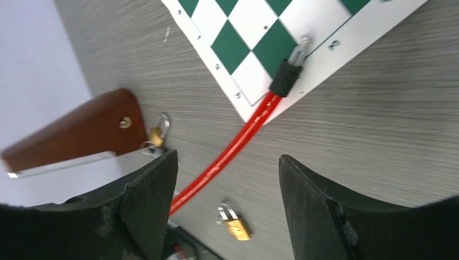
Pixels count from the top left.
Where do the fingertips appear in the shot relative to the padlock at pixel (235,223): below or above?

above

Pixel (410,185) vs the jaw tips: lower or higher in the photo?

lower

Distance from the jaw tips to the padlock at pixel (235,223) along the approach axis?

2.3 cm

